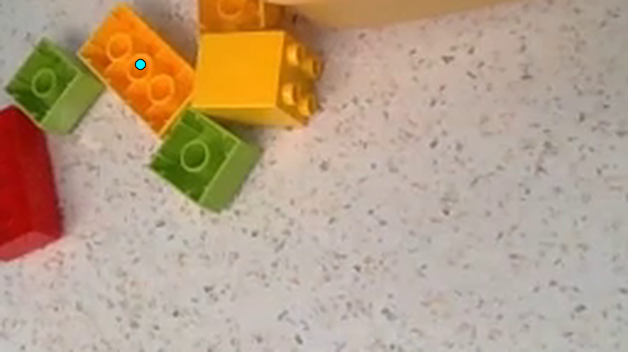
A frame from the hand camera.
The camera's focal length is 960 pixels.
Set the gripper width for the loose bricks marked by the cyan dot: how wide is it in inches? about 1.3 inches
